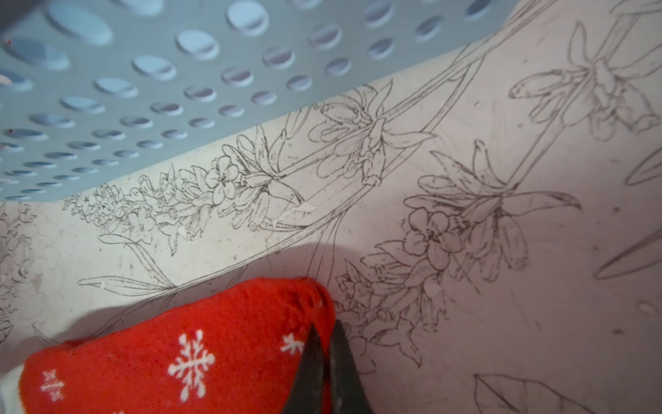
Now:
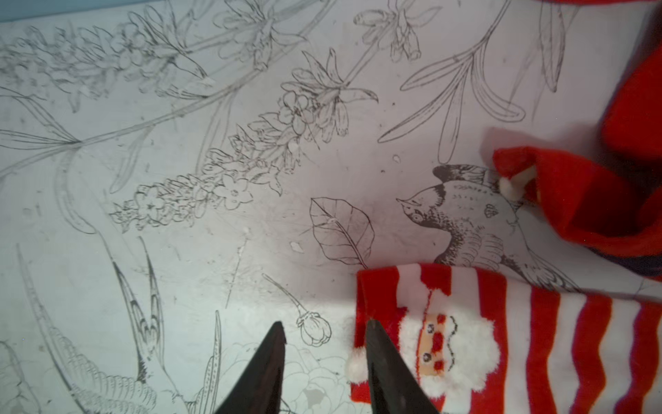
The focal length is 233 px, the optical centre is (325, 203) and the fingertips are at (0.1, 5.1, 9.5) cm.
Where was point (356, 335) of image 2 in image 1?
out of view
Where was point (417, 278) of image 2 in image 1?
out of view
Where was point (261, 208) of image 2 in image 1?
[390, 385]
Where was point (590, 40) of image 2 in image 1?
out of view
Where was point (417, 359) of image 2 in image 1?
out of view
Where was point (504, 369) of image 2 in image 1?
out of view
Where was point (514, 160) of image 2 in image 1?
out of view
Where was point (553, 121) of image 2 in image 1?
out of view
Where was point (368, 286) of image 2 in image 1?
out of view
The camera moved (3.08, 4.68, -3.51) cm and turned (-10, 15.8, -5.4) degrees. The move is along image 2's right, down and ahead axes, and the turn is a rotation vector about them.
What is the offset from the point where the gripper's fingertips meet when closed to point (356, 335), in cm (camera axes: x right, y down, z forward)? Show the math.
Same point in image 1: out of view, so can't triangulate
Depth by eye ≈ 14.0 cm
Right of the camera ≈ 1.9 cm
Down from the camera ≈ 7.4 cm
From the fingertips = (right, down, depth) − fingertips = (1.9, 7.4, 14.0) − (0.1, 5.1, 9.5) = (1.8, 2.3, 4.5) cm
Between the fingers? no
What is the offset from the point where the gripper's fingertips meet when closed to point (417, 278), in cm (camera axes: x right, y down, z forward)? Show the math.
Same point in image 1: out of view, so can't triangulate
Depth by eye ≈ 13.3 cm
Right of the camera ≈ 5.3 cm
Down from the camera ≈ 4.0 cm
From the fingertips = (right, down, depth) − fingertips = (5.3, 4.0, 13.3) − (0.1, 5.1, 9.5) = (5.2, -1.1, 3.8) cm
Between the fingers? no
